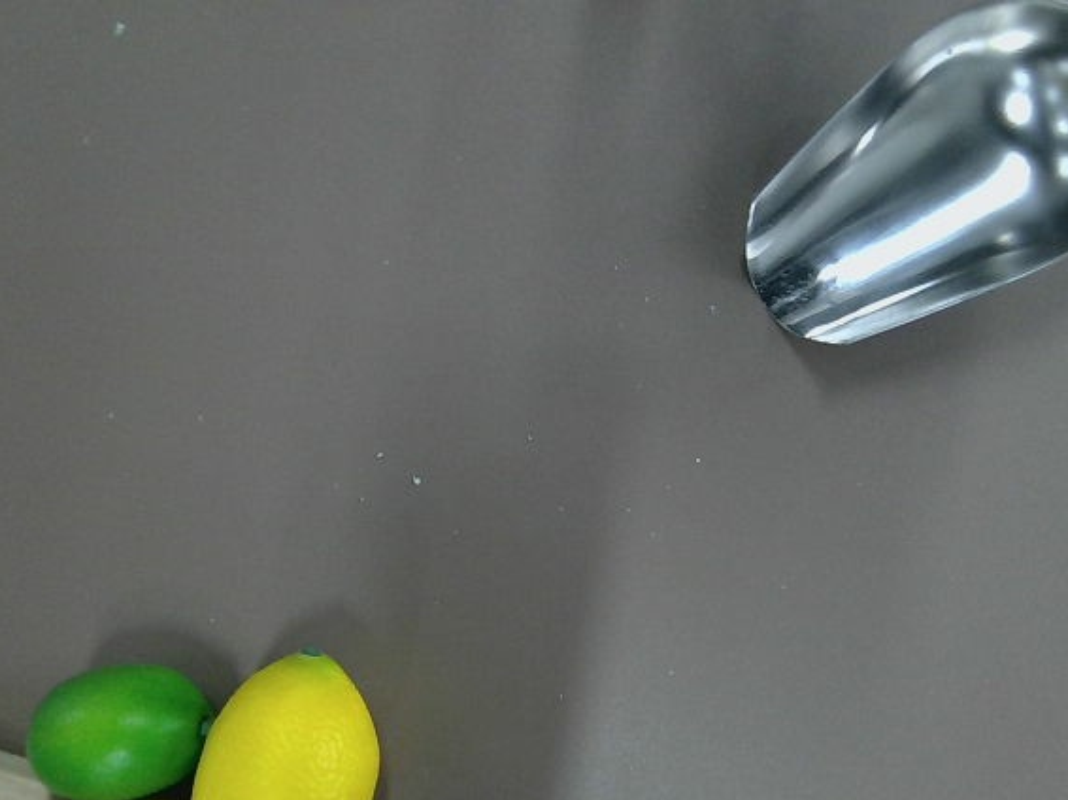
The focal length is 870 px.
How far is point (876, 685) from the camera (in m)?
0.35
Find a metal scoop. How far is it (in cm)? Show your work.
Pixel: (985, 155)
Edges: (912, 46), (1043, 264)
Span in pixels = sqrt((1043 - 912)**2 + (264 - 46)**2) = 254 px
True span ~ 9.6 cm
Distance = focal length * true span / span in pixels = 870 * 9.6 / 254 = 32.9 cm
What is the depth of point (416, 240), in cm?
37.3
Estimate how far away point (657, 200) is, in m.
0.36
